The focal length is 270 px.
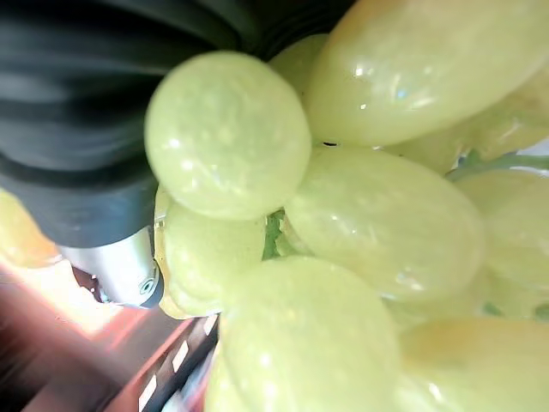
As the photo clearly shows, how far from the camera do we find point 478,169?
0.269ft

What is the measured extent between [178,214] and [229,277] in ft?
0.071

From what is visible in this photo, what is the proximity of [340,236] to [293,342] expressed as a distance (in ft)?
0.083

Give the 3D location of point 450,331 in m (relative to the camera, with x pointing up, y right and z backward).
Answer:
(-0.023, 0.039, -0.057)

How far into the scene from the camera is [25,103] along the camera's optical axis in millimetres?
41

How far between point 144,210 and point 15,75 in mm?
39

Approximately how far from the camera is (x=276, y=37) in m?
0.067

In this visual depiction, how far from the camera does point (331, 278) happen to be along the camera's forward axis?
2.37 inches

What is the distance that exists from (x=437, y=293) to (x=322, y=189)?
3.5 centimetres

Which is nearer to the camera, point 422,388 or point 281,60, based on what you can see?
point 422,388

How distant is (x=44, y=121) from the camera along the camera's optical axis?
0.044m

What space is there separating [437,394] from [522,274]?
3.7cm

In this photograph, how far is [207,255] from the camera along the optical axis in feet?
0.235

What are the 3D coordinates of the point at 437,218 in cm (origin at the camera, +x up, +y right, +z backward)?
(0.1, 3.8, -6.0)

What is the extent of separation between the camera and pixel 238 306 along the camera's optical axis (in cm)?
6.4

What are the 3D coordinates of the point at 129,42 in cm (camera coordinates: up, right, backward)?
(2.8, -2.1, -4.1)

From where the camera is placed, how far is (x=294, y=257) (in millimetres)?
62

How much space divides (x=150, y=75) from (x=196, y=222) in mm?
35

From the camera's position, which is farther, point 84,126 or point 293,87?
point 293,87

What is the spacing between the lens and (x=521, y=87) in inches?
2.76

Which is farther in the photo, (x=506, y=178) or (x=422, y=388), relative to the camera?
(x=506, y=178)
